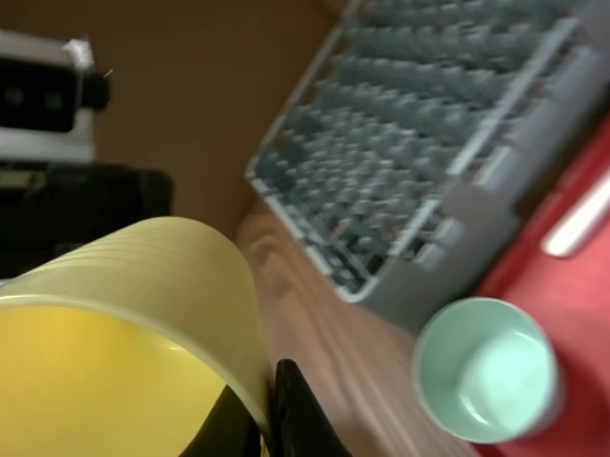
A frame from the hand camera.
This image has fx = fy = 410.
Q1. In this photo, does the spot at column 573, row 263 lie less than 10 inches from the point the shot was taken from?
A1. nope

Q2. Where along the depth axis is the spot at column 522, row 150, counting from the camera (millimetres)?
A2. 406

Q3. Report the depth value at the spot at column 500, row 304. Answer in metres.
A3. 0.366

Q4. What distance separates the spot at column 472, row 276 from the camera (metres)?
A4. 0.448

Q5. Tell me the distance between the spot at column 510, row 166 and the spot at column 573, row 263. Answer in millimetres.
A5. 102

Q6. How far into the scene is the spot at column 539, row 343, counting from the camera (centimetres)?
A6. 36.6

